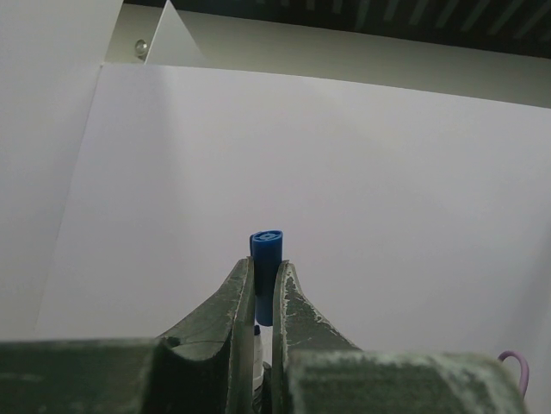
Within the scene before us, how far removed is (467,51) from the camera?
6.713 feet

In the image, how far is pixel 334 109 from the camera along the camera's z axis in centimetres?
72.4

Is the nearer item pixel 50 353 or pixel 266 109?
pixel 50 353

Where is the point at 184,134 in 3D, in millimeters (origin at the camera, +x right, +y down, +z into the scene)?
(-183, -147, 755)

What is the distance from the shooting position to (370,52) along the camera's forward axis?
6.873 ft

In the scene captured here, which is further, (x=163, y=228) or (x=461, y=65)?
(x=461, y=65)

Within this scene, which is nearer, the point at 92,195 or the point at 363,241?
the point at 363,241

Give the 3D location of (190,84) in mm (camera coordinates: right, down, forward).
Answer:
(-175, -253, 768)

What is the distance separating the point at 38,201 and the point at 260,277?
702mm

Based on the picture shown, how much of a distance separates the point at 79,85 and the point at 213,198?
0.343 m

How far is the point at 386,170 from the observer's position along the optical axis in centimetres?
69.5

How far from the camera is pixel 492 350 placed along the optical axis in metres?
0.631

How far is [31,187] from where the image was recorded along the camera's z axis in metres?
0.666

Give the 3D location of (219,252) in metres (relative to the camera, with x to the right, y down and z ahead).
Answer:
(-0.107, 0.087, 0.717)

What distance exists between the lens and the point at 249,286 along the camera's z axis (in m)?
0.116

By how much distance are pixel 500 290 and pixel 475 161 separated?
237 mm

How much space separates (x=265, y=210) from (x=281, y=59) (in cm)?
166.2

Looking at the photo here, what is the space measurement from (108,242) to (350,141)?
20.53 inches

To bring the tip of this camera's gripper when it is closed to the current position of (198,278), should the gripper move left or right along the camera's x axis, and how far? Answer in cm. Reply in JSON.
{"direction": "left", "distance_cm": 14.5}

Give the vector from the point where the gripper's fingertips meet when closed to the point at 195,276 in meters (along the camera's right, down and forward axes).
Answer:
(-0.150, 0.108, 0.569)

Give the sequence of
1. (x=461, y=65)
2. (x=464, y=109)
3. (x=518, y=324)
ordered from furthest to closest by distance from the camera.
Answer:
(x=461, y=65)
(x=464, y=109)
(x=518, y=324)

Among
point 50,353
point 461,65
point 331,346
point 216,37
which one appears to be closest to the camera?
point 50,353

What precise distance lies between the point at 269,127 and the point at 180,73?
22.3 centimetres

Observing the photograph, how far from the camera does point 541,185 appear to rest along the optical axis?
0.655m

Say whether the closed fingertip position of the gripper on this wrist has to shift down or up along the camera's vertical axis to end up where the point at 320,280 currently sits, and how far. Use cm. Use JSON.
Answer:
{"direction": "down", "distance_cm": 11.1}

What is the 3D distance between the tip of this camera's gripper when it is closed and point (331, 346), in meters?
0.076

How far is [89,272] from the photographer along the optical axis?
0.744 m
